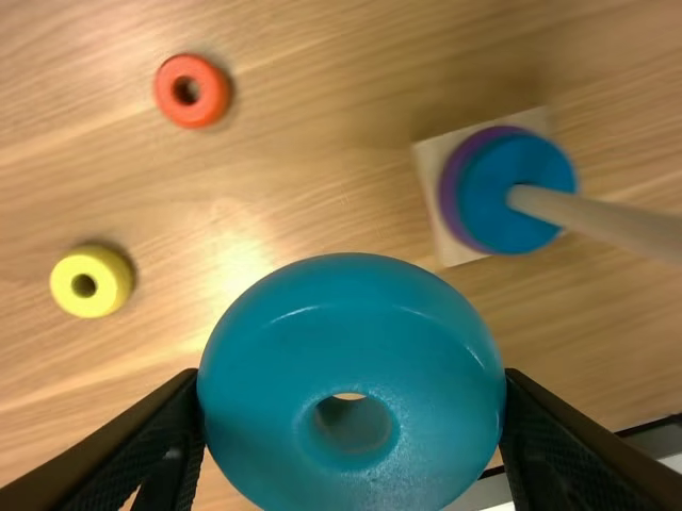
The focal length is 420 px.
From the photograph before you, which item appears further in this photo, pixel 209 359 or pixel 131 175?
pixel 131 175

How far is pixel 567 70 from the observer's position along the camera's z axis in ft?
0.876

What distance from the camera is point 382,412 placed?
3.50 inches

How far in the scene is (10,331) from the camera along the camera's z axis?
299 millimetres

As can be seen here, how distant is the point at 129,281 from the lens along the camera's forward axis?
28.3 centimetres

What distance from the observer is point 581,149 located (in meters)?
0.279

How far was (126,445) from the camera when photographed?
0.061 m

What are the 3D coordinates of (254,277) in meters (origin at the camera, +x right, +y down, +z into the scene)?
(-0.064, 0.017, 0.294)

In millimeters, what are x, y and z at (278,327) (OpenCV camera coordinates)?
(-12, 13, 75)

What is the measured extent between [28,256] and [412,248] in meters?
0.267

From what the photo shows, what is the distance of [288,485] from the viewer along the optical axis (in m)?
0.083

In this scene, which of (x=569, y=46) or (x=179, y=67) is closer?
(x=179, y=67)

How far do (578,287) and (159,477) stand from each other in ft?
1.022

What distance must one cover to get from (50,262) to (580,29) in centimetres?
38.5

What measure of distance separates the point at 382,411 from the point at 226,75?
0.794 ft

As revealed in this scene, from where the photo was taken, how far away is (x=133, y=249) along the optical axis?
0.287m

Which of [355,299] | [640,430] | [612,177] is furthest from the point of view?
[640,430]
